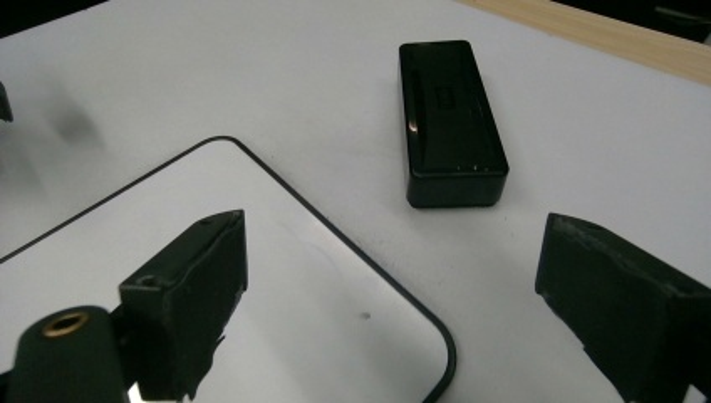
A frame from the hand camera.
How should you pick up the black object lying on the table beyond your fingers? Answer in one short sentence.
Line your fingers up with its two long sides and close them gently.
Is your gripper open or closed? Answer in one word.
Open
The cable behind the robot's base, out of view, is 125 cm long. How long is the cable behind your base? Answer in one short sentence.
The cable is 125 cm long.
The box at (451,123): how wide? A rough figure will do.
Somewhere near 5 cm.
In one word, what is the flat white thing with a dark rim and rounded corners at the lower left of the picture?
Board
